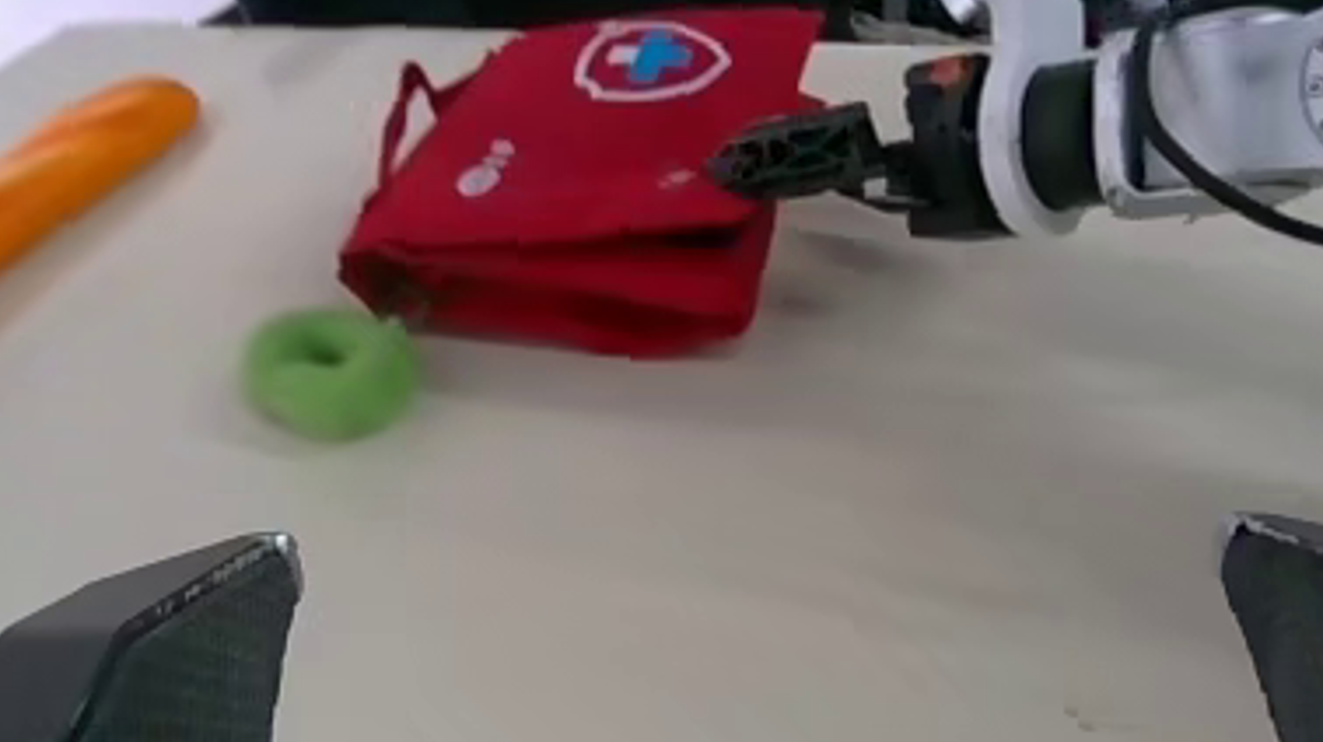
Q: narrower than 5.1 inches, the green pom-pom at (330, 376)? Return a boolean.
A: True
